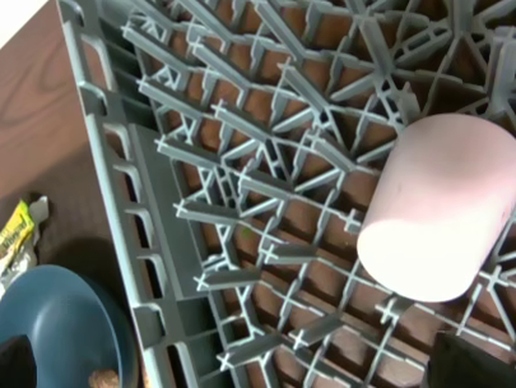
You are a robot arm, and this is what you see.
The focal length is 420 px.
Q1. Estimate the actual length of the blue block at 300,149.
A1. I can't spot any blue block.

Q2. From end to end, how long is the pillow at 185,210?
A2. The camera can't see the pillow from here.

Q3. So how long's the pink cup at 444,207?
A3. That's around 10.3 cm.

